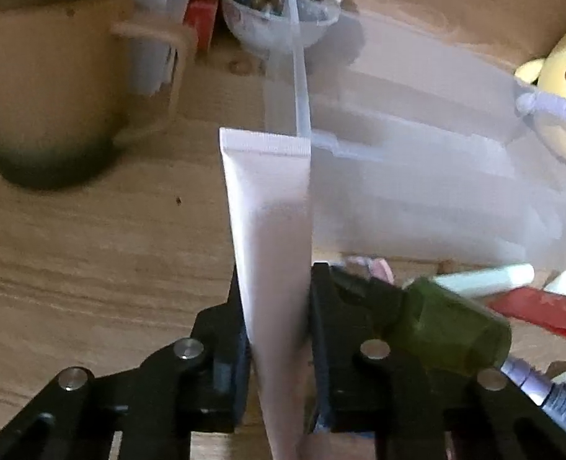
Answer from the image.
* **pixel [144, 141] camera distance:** 0.22 metres.
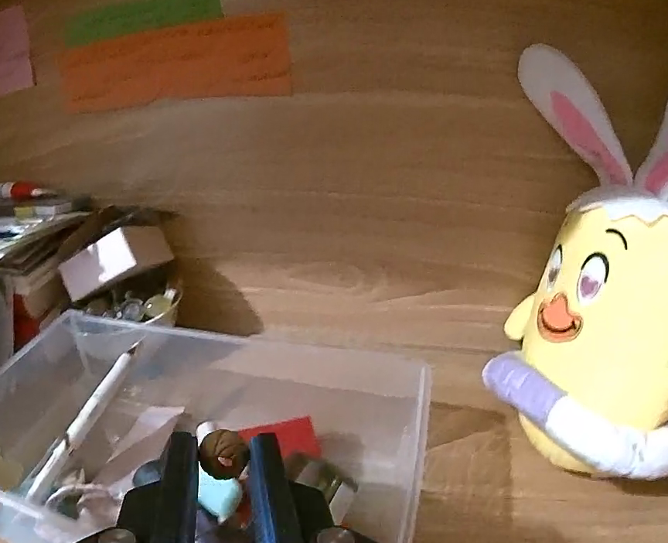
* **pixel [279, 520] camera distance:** 0.08 metres.
